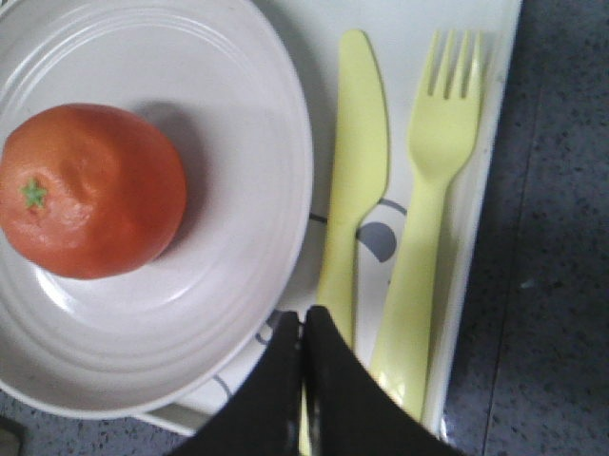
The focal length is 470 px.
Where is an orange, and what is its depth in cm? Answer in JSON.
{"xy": [93, 180], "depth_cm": 16.3}
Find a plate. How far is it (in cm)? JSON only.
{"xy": [119, 346], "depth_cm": 21.7}
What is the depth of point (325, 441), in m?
0.066
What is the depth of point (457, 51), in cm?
18.3
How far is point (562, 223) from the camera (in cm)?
17.5
